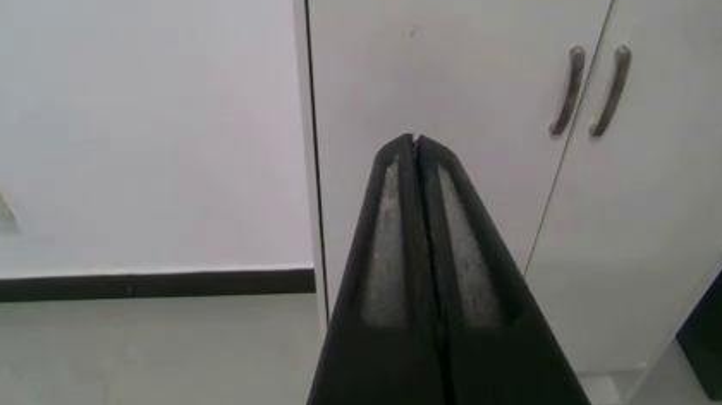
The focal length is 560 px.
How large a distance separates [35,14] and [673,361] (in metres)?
1.20

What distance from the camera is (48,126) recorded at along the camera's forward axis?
33.51 inches

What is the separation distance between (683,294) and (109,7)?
0.85 meters

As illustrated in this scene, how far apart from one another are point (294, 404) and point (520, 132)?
691mm

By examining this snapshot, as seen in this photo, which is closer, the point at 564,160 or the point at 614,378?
the point at 564,160

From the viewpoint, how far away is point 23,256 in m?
1.06

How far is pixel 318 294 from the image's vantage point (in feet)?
2.28

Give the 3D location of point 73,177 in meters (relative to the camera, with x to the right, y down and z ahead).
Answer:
(-0.474, -0.042, 0.929)

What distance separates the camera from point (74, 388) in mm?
1031

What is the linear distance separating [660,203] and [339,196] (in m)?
0.36

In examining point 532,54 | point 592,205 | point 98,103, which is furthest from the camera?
point 98,103

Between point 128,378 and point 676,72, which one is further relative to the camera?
point 128,378

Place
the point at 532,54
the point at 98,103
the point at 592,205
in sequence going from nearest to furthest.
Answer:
1. the point at 532,54
2. the point at 592,205
3. the point at 98,103

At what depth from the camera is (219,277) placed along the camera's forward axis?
3.661 ft

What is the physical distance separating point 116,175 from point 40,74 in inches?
7.97

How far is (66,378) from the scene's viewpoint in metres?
1.04

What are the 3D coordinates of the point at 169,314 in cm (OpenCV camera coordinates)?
(-37.9, 22.2, 112.7)

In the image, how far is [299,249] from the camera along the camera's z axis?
1.08m

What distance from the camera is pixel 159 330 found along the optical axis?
43.50 inches

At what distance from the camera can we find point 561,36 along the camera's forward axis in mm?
468

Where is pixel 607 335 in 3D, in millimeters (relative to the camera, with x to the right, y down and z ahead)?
(363, 195, 827)

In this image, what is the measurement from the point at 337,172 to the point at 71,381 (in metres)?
0.79

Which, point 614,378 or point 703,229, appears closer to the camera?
point 703,229
